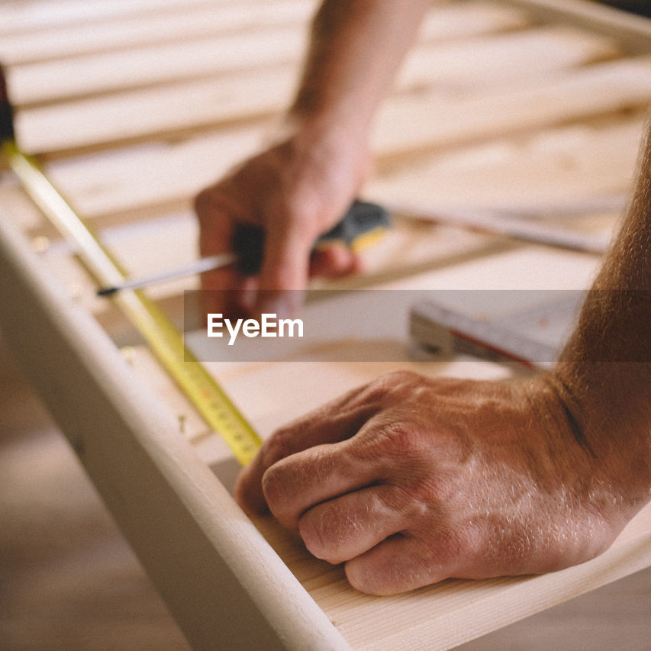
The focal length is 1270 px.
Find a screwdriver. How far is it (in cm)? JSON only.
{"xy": [254, 237], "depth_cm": 65.3}
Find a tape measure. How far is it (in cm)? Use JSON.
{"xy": [106, 263], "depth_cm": 67.2}
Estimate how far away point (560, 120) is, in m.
0.863
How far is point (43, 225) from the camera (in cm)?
72.7
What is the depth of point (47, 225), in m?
0.726
